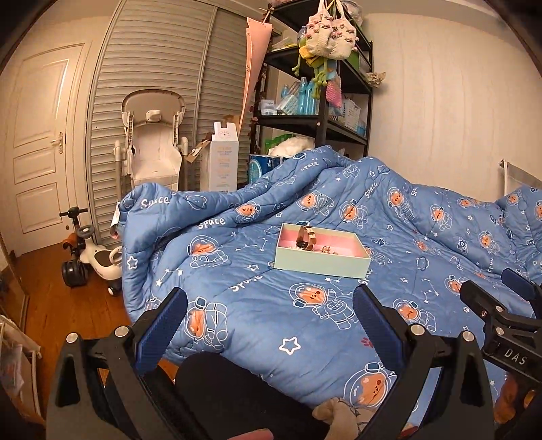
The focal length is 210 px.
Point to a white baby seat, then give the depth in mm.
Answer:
[152, 146], 1232 mm

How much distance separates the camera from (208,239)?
0.45 meters

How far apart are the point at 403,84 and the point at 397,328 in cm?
182.5

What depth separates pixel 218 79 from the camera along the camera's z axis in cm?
145.5

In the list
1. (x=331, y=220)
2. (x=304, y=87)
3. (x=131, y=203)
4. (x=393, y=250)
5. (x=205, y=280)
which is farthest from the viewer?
(x=304, y=87)

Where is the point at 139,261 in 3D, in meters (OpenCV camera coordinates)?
(-0.273, 0.070, 0.367)

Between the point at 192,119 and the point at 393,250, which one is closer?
the point at 393,250

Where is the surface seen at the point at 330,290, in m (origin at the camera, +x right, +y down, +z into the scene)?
(0.110, 0.115, 0.357)

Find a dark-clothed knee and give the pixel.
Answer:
(230,389)

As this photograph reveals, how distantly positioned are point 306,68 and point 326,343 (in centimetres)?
116.4

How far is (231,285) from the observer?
335 mm

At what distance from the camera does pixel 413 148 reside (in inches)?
47.46

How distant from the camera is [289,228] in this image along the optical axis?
0.54 metres

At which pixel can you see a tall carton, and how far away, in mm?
[222, 162], 775 mm

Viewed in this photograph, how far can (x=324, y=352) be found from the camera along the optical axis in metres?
0.23

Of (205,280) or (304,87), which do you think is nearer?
(205,280)

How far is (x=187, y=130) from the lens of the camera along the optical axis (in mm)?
1444

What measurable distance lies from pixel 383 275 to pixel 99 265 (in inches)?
54.62

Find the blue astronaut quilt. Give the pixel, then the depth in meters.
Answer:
[305, 305], 0.318 meters

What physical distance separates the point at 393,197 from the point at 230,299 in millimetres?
632

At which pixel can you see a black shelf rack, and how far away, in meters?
(321,108), 0.856 meters

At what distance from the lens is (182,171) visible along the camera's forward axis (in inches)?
53.04

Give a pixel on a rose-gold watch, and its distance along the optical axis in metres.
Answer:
(304, 238), 0.540 metres
